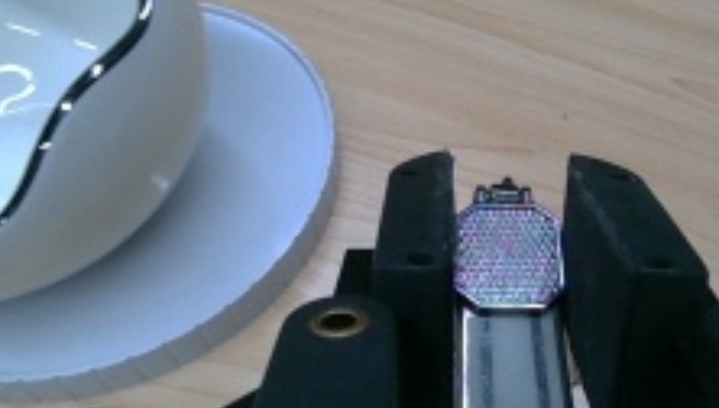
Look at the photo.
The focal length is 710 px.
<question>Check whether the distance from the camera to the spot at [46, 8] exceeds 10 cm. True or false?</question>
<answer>True</answer>
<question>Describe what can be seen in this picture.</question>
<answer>A black gripper holds a shiny object with a sparkly eight-sided end above a wood-grain surface, next to a white bowl with a dark wavy rim on a pale round base.</answer>
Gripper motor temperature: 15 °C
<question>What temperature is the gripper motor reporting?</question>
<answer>15 °C</answer>
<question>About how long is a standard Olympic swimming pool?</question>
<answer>50 metres</answer>
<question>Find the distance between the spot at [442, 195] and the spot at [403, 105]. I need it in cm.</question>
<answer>19.2</answer>
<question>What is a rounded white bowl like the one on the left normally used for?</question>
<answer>It is normally used for holding food or other small items.</answer>
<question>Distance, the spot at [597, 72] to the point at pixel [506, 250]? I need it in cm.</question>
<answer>20.4</answer>
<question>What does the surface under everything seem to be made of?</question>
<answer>It seems to be made of light wood or a wood-look material.</answer>
